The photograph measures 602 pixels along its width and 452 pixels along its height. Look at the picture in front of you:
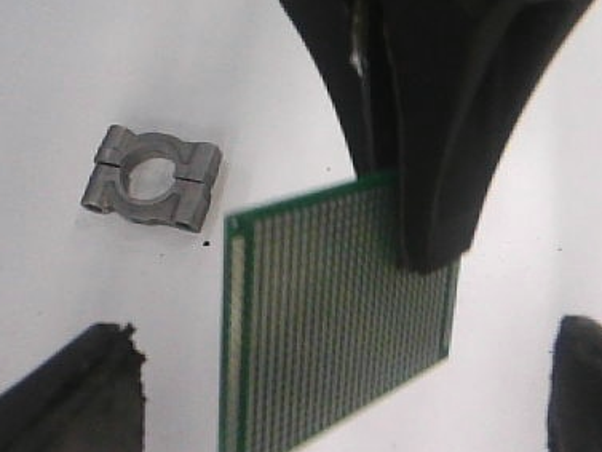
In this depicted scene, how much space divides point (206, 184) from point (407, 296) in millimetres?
169

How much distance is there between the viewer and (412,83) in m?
0.146

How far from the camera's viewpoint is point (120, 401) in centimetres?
10.6

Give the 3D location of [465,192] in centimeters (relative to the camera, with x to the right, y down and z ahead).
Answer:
(3.6, -0.7, 16.8)

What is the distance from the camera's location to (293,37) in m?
0.365

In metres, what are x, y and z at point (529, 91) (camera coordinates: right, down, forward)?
(0.049, -0.029, 0.164)

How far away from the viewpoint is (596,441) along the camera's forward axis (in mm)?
98

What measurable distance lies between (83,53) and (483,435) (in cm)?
25.0

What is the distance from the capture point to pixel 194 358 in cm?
31.1

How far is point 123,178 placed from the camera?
0.339 m

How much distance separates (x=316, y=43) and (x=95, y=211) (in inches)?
8.17

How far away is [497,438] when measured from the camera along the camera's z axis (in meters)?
0.283

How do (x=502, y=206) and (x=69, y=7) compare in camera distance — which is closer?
(x=502, y=206)

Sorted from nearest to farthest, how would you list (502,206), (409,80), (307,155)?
(409,80) → (502,206) → (307,155)

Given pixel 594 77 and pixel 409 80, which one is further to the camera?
pixel 594 77

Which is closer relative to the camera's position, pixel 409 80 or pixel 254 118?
pixel 409 80

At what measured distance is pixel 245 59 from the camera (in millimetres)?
364

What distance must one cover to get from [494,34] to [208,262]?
0.210m

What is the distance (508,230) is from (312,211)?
18.6cm

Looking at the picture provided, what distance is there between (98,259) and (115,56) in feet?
0.339

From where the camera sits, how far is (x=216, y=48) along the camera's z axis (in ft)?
1.210

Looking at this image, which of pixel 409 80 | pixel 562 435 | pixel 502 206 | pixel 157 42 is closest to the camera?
pixel 562 435

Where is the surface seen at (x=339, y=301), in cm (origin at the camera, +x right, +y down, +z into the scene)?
(0.8, 1.5, 16.0)
